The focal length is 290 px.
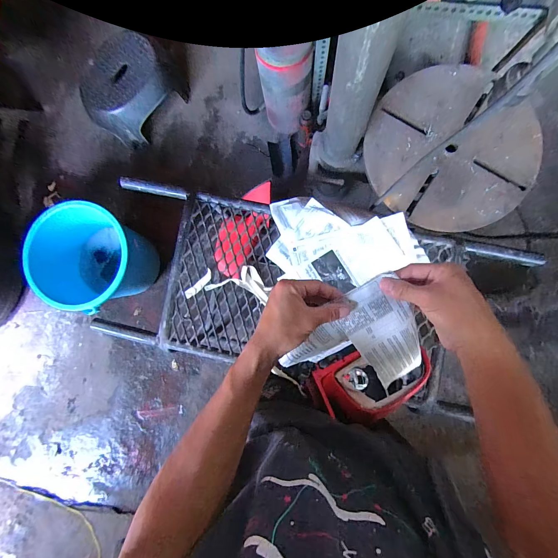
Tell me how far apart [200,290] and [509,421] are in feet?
2.021

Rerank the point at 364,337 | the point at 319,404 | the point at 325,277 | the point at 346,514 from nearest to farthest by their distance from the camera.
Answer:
the point at 346,514
the point at 364,337
the point at 319,404
the point at 325,277

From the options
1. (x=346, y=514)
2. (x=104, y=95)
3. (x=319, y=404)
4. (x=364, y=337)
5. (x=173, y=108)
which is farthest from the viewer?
(x=173, y=108)

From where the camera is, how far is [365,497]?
0.283 m

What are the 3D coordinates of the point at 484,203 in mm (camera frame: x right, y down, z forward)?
(482, -176, 684)

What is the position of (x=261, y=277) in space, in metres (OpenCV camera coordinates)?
(-0.043, -0.005, 0.711)

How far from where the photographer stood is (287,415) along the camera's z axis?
45.1 centimetres

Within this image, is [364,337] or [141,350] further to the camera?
[141,350]

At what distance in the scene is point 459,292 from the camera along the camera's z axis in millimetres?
280

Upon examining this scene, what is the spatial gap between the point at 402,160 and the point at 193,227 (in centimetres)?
53.6

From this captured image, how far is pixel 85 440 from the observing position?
132.9cm

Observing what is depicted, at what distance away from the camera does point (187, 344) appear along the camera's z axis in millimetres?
723

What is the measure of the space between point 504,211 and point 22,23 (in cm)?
195.3

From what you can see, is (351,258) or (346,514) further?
(351,258)

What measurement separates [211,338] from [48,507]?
1.462 meters

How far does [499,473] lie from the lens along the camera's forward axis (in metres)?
0.250

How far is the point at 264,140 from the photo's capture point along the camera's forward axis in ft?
4.195

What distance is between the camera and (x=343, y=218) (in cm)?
69.7

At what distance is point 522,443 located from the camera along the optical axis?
24.2 cm

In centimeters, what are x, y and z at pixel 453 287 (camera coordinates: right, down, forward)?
(17.0, 0.8, 28.4)

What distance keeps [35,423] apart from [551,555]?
71.52 inches

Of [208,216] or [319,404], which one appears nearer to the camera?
[319,404]

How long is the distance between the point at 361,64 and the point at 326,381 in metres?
0.564
